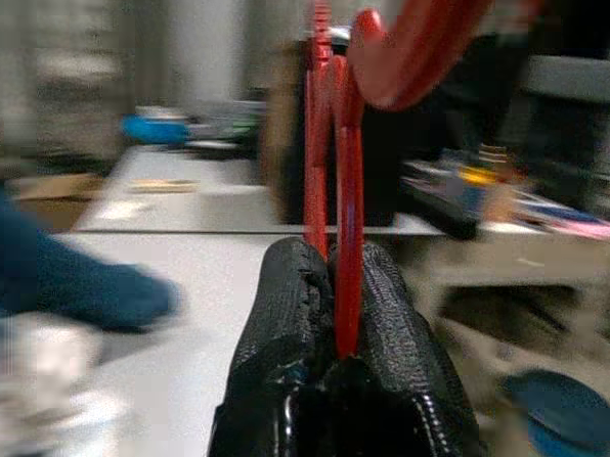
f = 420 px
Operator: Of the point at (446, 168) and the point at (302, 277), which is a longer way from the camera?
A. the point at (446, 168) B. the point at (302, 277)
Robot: A
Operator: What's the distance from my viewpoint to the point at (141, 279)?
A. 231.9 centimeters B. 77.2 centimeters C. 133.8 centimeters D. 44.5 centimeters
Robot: D
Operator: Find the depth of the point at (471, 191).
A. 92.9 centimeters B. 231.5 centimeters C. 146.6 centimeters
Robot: A
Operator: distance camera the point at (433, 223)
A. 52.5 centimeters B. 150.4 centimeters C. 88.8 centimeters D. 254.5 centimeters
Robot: C
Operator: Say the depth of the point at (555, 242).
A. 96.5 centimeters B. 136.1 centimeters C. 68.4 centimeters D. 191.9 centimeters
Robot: A
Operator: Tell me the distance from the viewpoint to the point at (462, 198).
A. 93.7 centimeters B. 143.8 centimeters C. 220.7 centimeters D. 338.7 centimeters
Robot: A
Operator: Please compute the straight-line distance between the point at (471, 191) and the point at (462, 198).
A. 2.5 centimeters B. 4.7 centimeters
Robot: A
